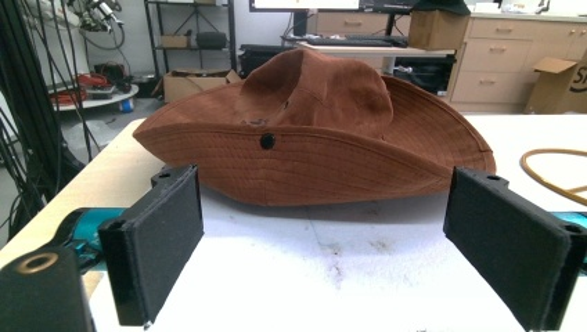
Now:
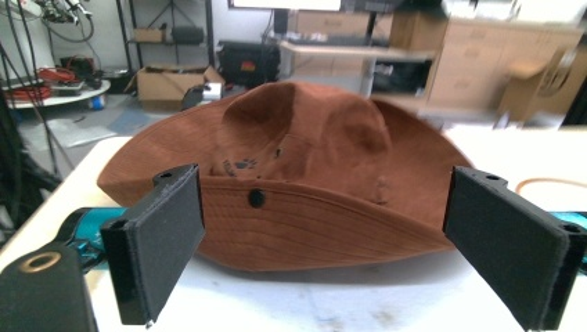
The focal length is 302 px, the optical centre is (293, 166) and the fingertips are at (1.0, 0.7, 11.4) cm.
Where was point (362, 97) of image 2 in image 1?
[366, 63]
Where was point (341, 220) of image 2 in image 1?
[340, 153]
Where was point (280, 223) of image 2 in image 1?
[287, 160]
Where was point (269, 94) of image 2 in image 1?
[281, 62]
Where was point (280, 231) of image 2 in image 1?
[287, 167]
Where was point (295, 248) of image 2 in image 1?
[300, 180]
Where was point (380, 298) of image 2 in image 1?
[377, 232]
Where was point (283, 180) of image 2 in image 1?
[291, 125]
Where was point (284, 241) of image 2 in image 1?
[290, 174]
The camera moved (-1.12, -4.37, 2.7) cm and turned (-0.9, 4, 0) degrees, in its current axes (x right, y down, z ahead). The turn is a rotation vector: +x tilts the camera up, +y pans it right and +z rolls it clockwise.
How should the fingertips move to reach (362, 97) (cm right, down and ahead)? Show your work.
Same point in image 1: (366, 63)
Lens distortion: small
Corrected for the turn = (366, 63) rotated by (0.9, -4, 0) degrees = (344, 59)
Parallax in y = 59 − 97 = -38 px
Pixels from centre = 59 − 166 = -107 px
Depth = (focal length × move down − pixels from centre × move ahead) ÷ parallax = (302 × (-4.37) − (-107) × 2.7) ÷ (-38) = (-1319.74 − (-288.9)) ÷ (-38) = -1030.84 ÷ (-38) = 27.1 cm
Right of the camera = (x − centre x) × depth ÷ focal length = (362 − 293) × 27.1 ÷ 302 = 6.2 cm
Down from the camera = (y − centre y) × depth ÷ focal length = (97 − 166) × 27.1 ÷ 302 = -6.2 cm
From the fingertips = (right, down, depth) − fingertips = (6.2, -6.2, 27.1) − (1.0, 0.7, 11.4) = (5.2, -6.9, 15.7) cm
Would closing now pinch that exact spot? no
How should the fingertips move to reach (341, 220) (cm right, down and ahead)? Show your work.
Same point in image 1: (340, 153)
Lens distortion: small
Corrected for the turn = (340, 153) rotated by (0.9, -4, 0) degrees = (319, 148)
Parallax in y = 148 − 220 = -72 px
Pixels from centre = 148 − 166 = -18 px
Depth = (focal length × move down − pixels from centre × move ahead) ÷ parallax = (302 × (-4.37) − (-18) × 2.7) ÷ (-72) = (-1319.74 − (-48.6)) ÷ (-72) = -1271.14 ÷ (-72) = 17.7 cm
Right of the camera = (x − centre x) × depth ÷ focal length = (341 − 293) × 17.7 ÷ 302 = 2.8 cm
Down from the camera = (y − centre y) × depth ÷ focal length = (220 − 166) × 17.7 ÷ 302 = 3.2 cm
From the fingertips = (right, down, depth) − fingertips = (2.8, 3.2, 17.7) − (1.0, 0.7, 11.4) = (1.8, 2.5, 6.3) cm
Would closing now pinch that exact spot? no
